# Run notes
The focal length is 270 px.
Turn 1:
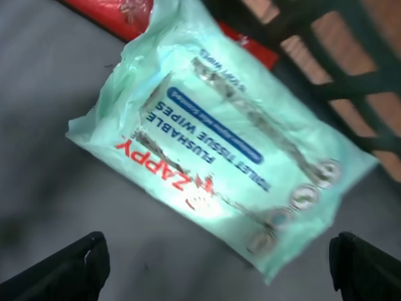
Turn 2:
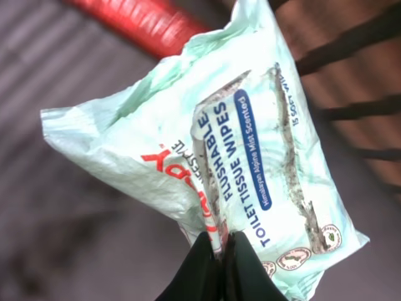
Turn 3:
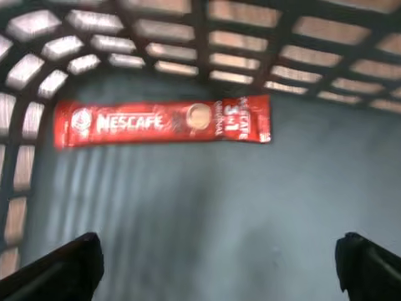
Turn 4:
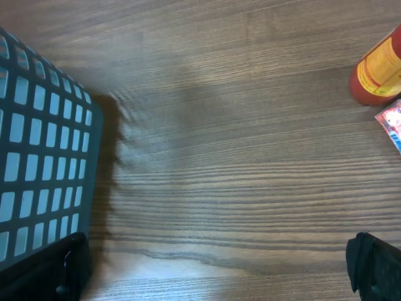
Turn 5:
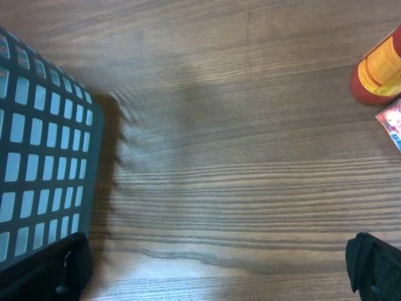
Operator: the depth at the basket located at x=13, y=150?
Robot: About 266 millimetres
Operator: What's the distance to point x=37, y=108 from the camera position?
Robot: About 290 millimetres
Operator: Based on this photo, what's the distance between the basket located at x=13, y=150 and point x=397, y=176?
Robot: About 431 millimetres
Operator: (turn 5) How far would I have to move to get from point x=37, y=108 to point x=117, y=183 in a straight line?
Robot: About 165 millimetres
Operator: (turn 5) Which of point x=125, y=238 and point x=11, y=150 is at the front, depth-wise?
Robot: Point x=11, y=150
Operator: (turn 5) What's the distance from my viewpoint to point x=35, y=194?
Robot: About 297 millimetres
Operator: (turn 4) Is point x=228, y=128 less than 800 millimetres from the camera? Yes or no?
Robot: Yes
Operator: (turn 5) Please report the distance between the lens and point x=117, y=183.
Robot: About 419 millimetres
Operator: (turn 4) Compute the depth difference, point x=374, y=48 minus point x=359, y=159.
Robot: About -71 millimetres
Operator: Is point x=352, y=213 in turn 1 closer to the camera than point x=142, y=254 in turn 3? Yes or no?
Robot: Yes
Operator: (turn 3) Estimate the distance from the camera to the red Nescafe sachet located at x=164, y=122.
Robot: About 193 millimetres
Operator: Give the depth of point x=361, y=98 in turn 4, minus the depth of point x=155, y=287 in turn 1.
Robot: 180 millimetres
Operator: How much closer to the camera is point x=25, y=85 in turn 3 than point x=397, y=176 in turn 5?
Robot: 152 millimetres
